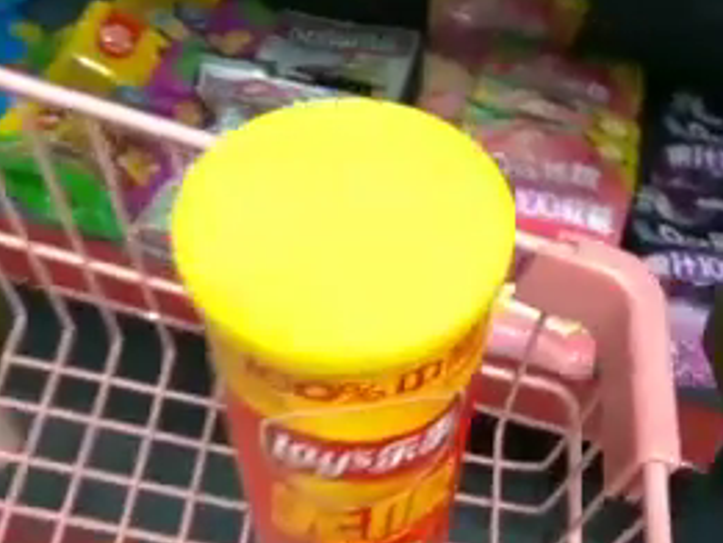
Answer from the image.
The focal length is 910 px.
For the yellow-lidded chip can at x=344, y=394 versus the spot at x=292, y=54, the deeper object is the spot at x=292, y=54.
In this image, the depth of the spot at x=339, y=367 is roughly 174 mm.
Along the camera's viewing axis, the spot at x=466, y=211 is 188 mm out.
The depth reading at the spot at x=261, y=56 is 652 mm.
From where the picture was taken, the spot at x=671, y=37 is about 682 mm away.
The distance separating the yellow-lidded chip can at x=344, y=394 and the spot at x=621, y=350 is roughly 139 mm.
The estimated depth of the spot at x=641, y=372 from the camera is 281 mm.
